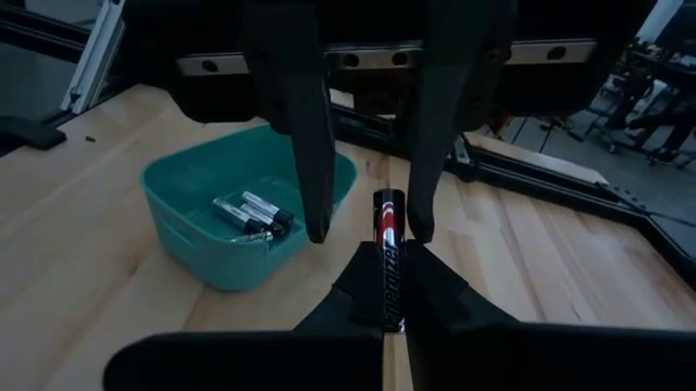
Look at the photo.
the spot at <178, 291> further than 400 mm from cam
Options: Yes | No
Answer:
No
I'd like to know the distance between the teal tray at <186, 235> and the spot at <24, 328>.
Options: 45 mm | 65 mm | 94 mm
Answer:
94 mm
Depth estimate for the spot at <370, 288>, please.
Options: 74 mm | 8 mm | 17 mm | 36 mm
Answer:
74 mm
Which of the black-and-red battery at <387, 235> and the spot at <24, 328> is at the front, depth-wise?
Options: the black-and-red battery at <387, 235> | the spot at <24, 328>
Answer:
the black-and-red battery at <387, 235>
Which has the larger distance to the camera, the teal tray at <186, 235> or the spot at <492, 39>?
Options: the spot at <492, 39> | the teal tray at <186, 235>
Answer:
the teal tray at <186, 235>
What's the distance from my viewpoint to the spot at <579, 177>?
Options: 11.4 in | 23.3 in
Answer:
23.3 in
